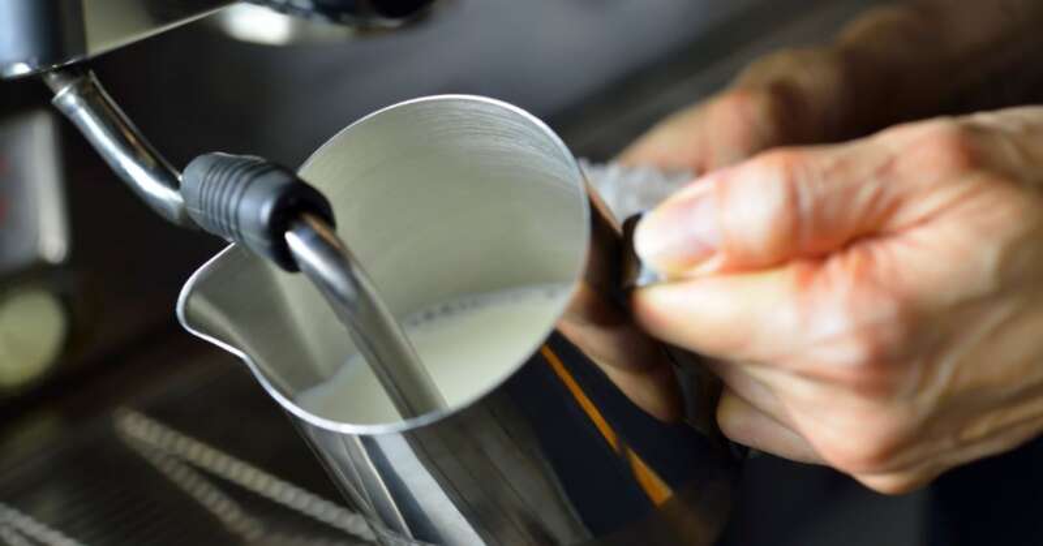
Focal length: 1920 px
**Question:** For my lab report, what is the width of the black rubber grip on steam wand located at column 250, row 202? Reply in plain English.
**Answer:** Side to side, the width of the black rubber grip on steam wand located at column 250, row 202 is about 0.8 inches.

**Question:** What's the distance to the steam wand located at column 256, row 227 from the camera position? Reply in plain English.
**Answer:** In camera coordinates, the steam wand located at column 256, row 227 has a depth of 17.2 inches.

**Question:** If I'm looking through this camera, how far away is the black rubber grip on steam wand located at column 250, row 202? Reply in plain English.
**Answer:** As far as I can tell, the black rubber grip on steam wand located at column 250, row 202 is 17.1 inches from the camera.

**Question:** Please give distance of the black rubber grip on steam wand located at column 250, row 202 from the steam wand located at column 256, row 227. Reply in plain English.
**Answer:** Measured in 3D, the distance from the black rubber grip on steam wand located at column 250, row 202 to the steam wand located at column 256, row 227 is 0.2 inches.

